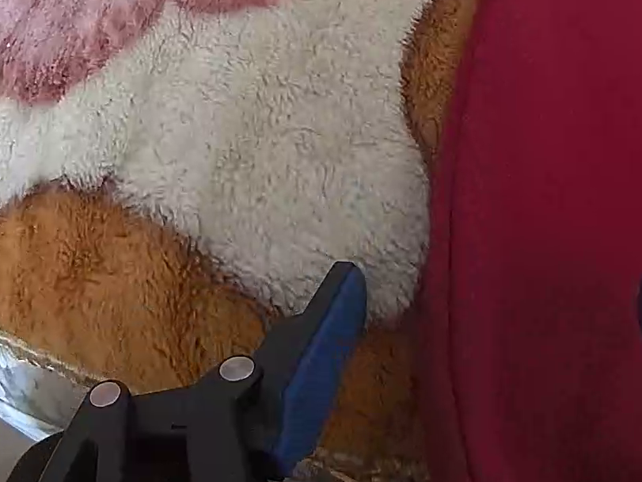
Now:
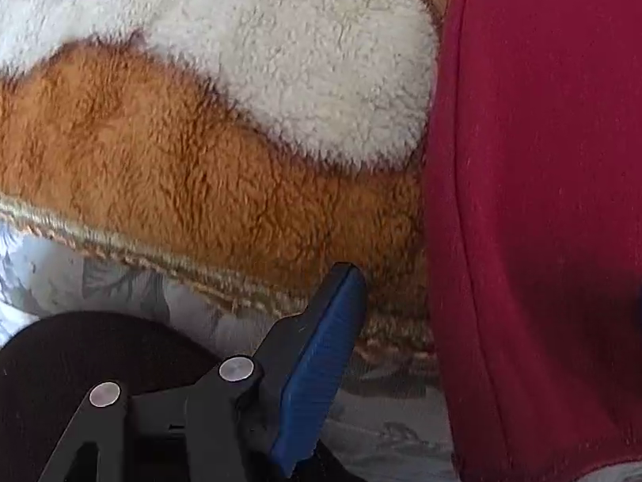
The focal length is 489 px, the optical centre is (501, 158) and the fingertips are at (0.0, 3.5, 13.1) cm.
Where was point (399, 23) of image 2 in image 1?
[386, 163]
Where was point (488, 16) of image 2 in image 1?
[484, 137]
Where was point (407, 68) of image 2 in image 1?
[396, 219]
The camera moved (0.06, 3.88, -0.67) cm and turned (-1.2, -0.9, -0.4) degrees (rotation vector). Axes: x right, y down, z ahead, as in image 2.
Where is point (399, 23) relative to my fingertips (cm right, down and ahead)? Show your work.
In image 1: (386, 163)
Lens distortion: small
Without the rotation = (386, 163) rotated by (1.2, 0.9, 0.4) degrees = (394, 152)
Parallax in y = 152 − 23 = 129 px
Pixels from centre = 152 − 158 = -6 px
Depth = (focal length × move down − pixels from centre × move ahead) ÷ parallax = (489 × 3.88 − (-6) × (-0.67)) ÷ 129 = (1897.32 − 4.02) ÷ 129 = 1893.3 ÷ 129 = 14.7 cm
Right of the camera ≈ -3.2 cm
Down from the camera ≈ -4.2 cm
From the fingertips = (right, down, depth) − fingertips = (-3.2, -4.2, 14.7) − (0.0, 3.5, 13.1) = (-3.2, -7.7, 1.6) cm
Is that point where the fingertips would close? no
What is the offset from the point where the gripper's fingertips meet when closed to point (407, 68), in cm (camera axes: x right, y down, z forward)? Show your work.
In image 1: (396, 219)
Lens distortion: small
Without the rotation = (396, 219) rotated by (1.2, 0.9, 0.4) degrees = (404, 208)
Parallax in y = 208 − 68 = 140 px
Pixels from centre = 208 − 158 = 50 px
Depth = (focal length × move down − pixels from centre × move ahead) ÷ parallax = (489 × 3.88 − 50 × (-0.67)) ÷ 140 = (1897.32 − (-33.5)) ÷ 140 = 1930.82 ÷ 140 = 13.8 cm
Right of the camera = (x − centre x) × depth ÷ focal length = (407 − 501) × 13.8 ÷ 489 = -2.7 cm
Down from the camera = (y − centre y) × depth ÷ focal length = (68 − 158) × 13.8 ÷ 489 = -2.5 cm
From the fingertips = (right, down, depth) − fingertips = (-2.7, -2.5, 13.8) − (0.0, 3.5, 13.1) = (-2.7, -6.0, 0.7) cm
Is that point where the fingertips would close? no
